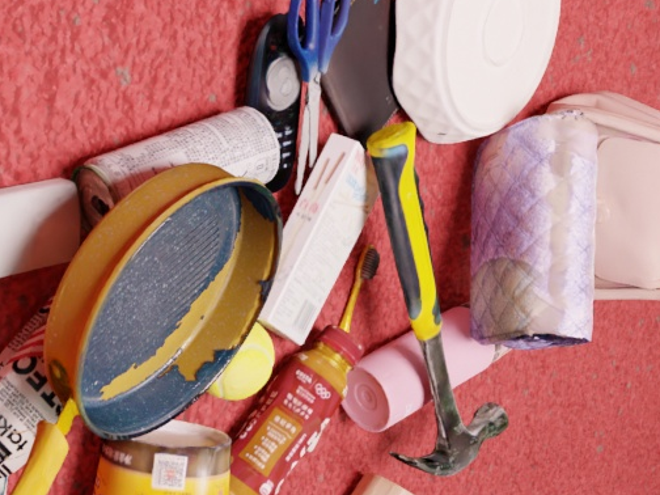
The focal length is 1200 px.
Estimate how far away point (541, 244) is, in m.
1.003
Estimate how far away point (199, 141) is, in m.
0.800
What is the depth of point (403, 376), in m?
1.077
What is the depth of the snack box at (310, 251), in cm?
95.6
